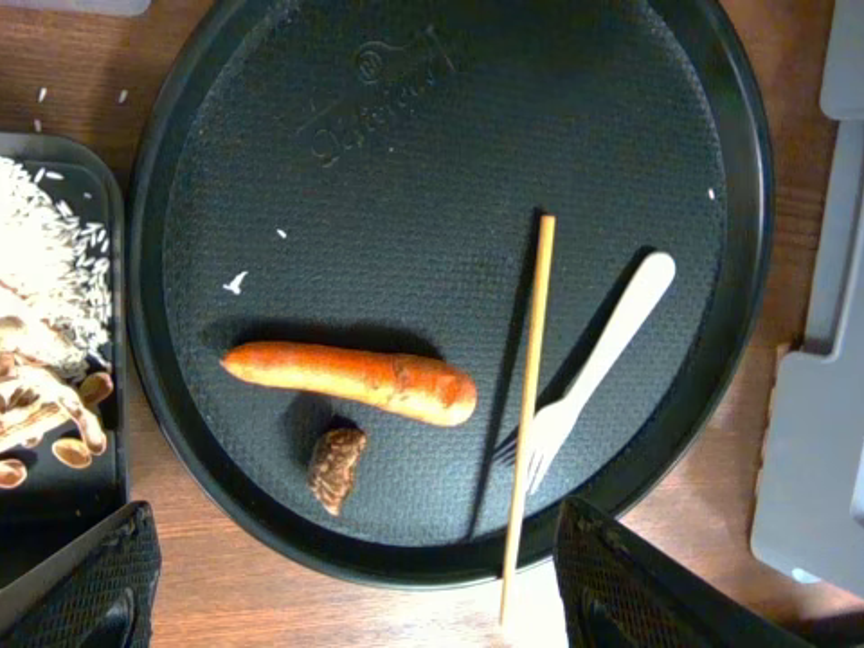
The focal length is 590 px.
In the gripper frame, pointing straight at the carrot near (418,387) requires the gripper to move down.
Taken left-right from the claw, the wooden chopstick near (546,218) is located 10cm to the right.
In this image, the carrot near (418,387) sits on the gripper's right.
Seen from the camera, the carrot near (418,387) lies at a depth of 29cm.
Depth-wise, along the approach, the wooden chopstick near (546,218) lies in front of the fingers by 24cm.
